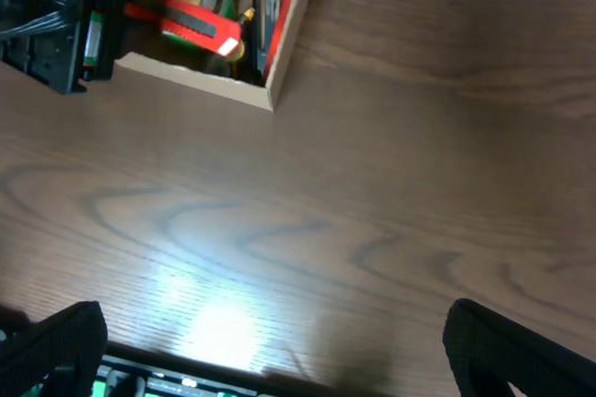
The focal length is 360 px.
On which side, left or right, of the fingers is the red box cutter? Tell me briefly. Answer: Easy: left.
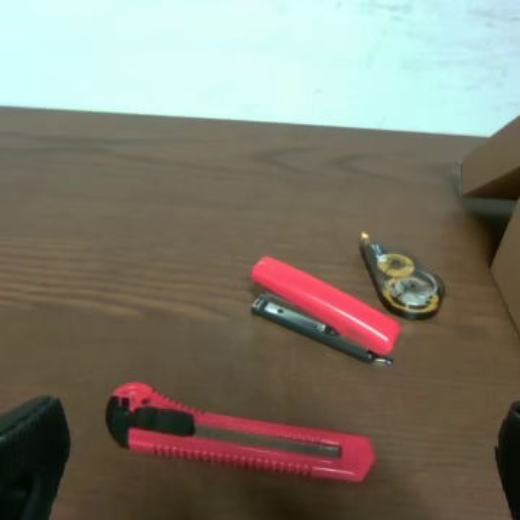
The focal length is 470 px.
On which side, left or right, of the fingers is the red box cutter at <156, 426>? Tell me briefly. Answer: Easy: left.
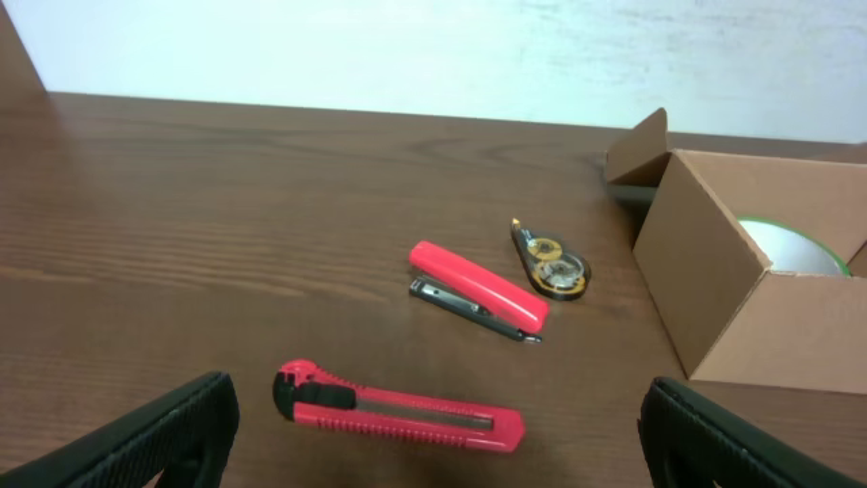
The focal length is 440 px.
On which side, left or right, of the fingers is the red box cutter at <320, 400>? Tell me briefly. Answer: Easy: left.
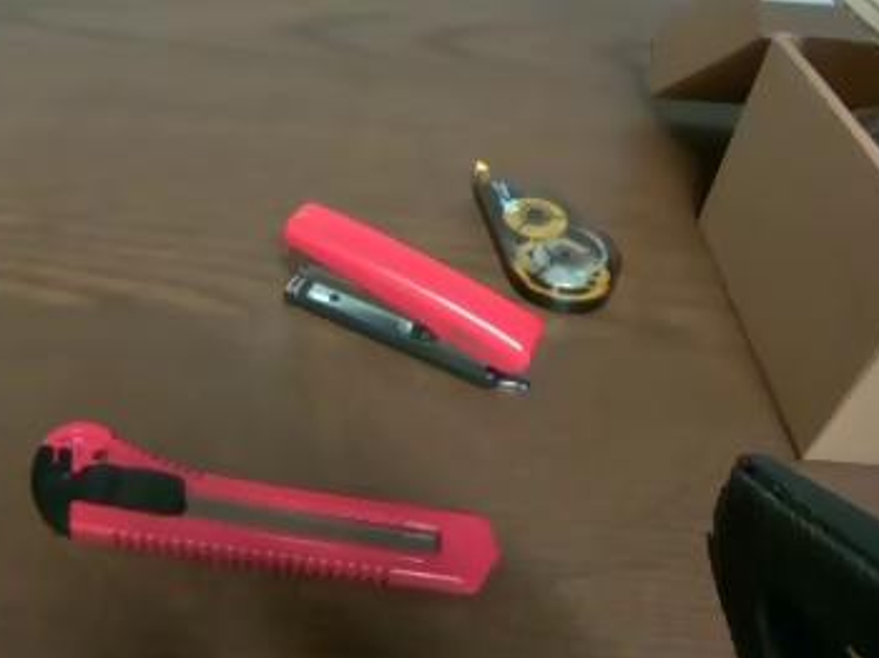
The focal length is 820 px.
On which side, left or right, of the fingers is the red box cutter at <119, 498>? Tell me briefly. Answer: Easy: left.
